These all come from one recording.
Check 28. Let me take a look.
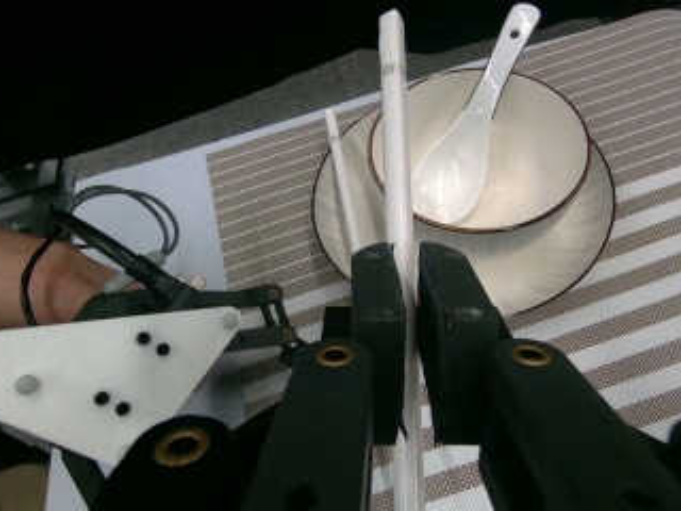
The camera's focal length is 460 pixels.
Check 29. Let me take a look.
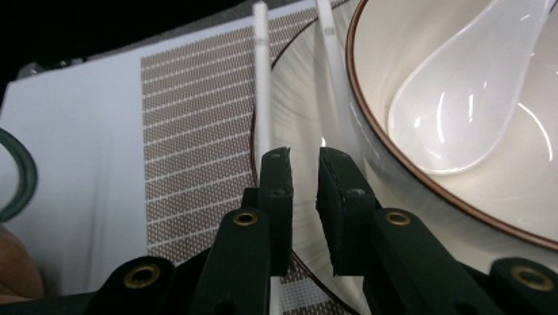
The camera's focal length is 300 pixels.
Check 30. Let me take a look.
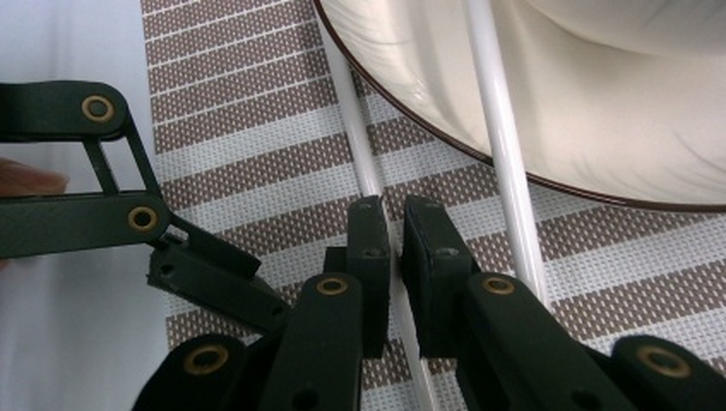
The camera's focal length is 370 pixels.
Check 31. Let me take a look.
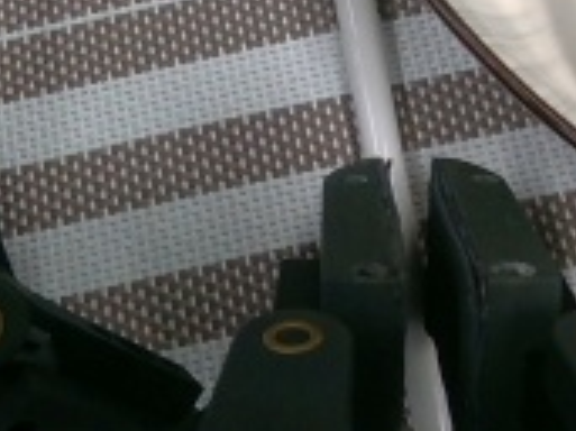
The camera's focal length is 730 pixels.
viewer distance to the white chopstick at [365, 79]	115 mm
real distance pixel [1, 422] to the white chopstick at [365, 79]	72 mm
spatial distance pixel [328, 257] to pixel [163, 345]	48 mm
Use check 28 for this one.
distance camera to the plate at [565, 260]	254 mm
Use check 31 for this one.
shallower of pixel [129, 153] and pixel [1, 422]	pixel [1, 422]
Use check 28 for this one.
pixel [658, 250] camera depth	264 mm
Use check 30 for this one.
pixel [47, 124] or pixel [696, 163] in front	pixel [47, 124]
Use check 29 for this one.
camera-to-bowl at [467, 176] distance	122 mm
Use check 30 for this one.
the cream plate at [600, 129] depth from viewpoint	108 mm
